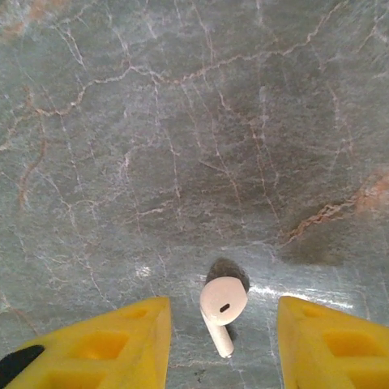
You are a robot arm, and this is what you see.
Prompt: How far the fingers are from the earbud near (x=221, y=302)? Tell me briefly.
Response: Right now, the earbud near (x=221, y=302) is 1 cm from the gripper tips.

